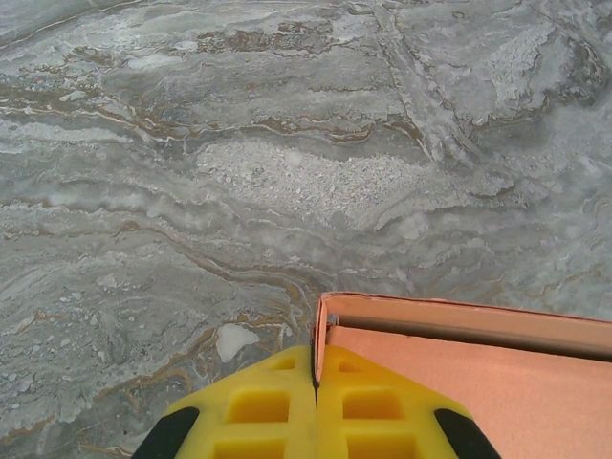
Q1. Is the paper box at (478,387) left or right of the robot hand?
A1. Right.

